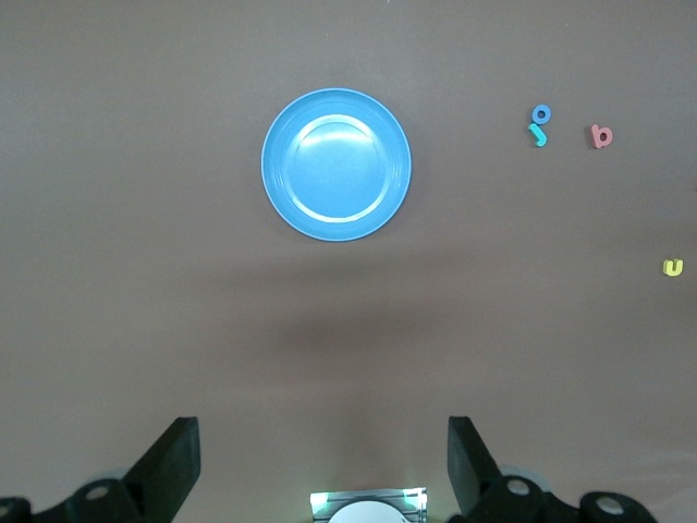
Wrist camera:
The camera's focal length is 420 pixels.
For this image, is the blue plate @ x=338, y=163 less than 90 centimeters away from the camera? Yes or no?
yes
which one closer to camera, point x=359, y=50 or point x=656, y=336?
point x=359, y=50
Distance to point x=199, y=22 exceeds distance to point x=451, y=430 by how much?
~38.1 centimeters
How far off is point x=673, y=80 from whoever took this picture?
~56.1 centimeters
distance camera point x=559, y=256
~61.3 centimeters
how far is it the blue plate @ x=338, y=163 to point x=359, y=50
~14.7 centimeters
From this vantage point, how far off is point x=615, y=28?
~54.5 centimeters
Between point x=559, y=256 and point x=673, y=80, how far is it?
~27.3 centimeters
